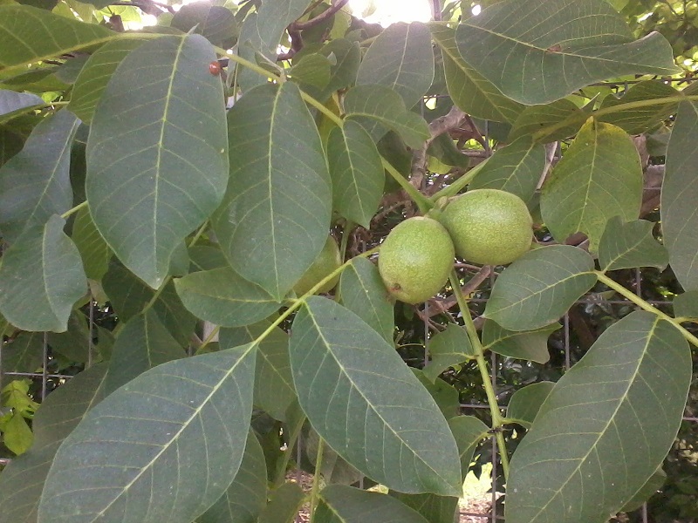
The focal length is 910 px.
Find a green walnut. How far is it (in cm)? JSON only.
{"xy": [489, 226], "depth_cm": 45.3}
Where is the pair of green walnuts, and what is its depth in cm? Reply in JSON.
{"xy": [453, 236], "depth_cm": 46.9}
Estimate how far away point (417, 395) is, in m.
0.384
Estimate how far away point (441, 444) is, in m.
0.378
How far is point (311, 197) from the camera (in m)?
0.395
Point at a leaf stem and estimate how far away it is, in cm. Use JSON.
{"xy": [482, 370], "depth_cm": 45.4}
